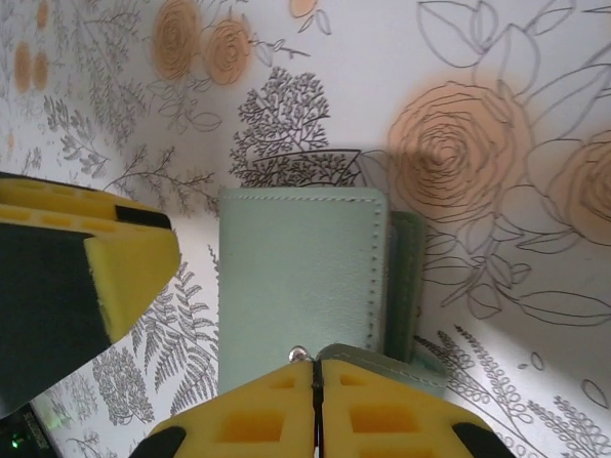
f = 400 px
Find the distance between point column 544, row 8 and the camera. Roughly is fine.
Depth: 4 inches.

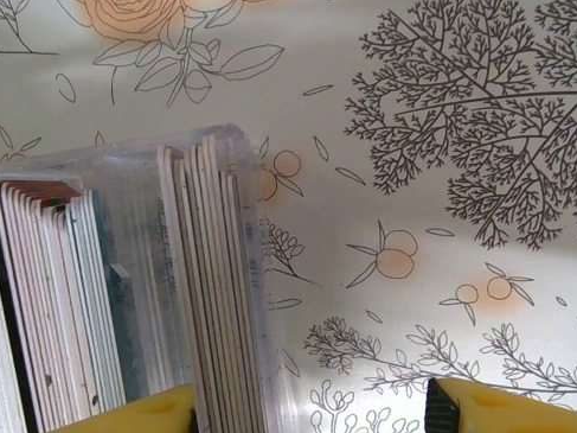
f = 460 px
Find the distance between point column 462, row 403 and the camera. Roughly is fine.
Depth: 3 inches.

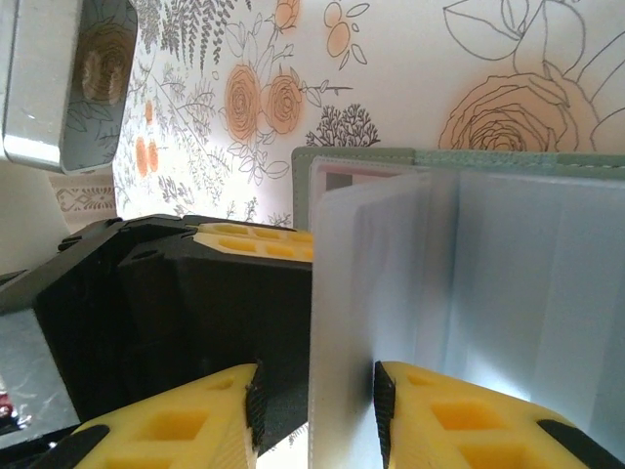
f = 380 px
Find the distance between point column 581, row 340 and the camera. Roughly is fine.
Depth: 3 inches.

